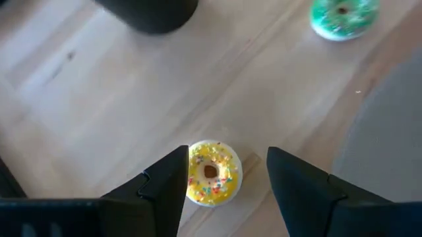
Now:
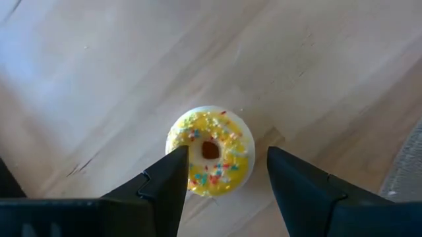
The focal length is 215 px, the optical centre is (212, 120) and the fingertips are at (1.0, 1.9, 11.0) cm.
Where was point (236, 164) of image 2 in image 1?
[230, 177]
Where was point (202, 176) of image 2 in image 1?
[207, 188]
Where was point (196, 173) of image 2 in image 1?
[202, 187]
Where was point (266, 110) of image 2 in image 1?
[246, 141]
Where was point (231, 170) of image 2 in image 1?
[227, 182]
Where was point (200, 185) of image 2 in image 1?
[206, 196]
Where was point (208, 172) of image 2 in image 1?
[211, 186]
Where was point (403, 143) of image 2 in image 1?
[334, 158]
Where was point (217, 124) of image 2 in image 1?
[215, 151]
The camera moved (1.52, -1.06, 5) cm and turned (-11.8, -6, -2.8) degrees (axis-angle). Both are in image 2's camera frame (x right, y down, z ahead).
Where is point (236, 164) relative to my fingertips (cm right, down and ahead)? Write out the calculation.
In image 1: (230, 177)
Lens distortion: small
With the camera's turn undone = (230, 177) rotated by (11.8, 6, 2.8) degrees = (250, 133)
Disparity in y = 133 − 164 = -31 px
Pixels from centre = 133 − 120 = 13 px
Depth = (focal length × move down − pixels from centre × move ahead) / disparity = (215 × (-1.06) − 13 × 5) / (-31) = (-227.9 − 65) / (-31) = -292.9 / (-31) = 9.4 cm
Right of the camera = (x − centre x) × depth / focal length = (236 − 212) × 9.4 / 215 = 1.0 cm
Down from the camera = (y − centre y) × depth / focal length = (164 − 120) × 9.4 / 215 = 1.9 cm
From the fingertips = (right, down, depth) − fingertips = (1.0, 1.9, 9.4) − (1.0, 1.9, 11.0) = (0.0, 0.0, -1.6) cm
Would the fingertips close on that exact spot? yes
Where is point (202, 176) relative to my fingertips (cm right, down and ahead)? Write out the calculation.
In image 1: (207, 188)
Lens distortion: small
With the camera's turn undone = (207, 188) rotated by (11.8, 6, 2.8) degrees = (227, 142)
Disparity in y = 142 − 176 = -34 px
Pixels from centre = 142 − 120 = 22 px
Depth = (focal length × move down − pixels from centre × move ahead) / disparity = (215 × (-1.06) − 22 × 5) / (-34) = (-227.9 − 110) / (-34) = -337.9 / (-34) = 9.9 cm
Right of the camera = (x − centre x) × depth / focal length = (202 − 212) × 9.9 / 215 = -0.5 cm
Down from the camera = (y − centre y) × depth / focal length = (176 − 120) × 9.9 / 215 = 2.6 cm
From the fingertips = (right, down, depth) − fingertips = (-0.5, 2.6, 9.9) − (1.0, 1.9, 11.0) = (-1.5, 0.7, -1.1) cm
Would the fingertips close on that exact spot? yes
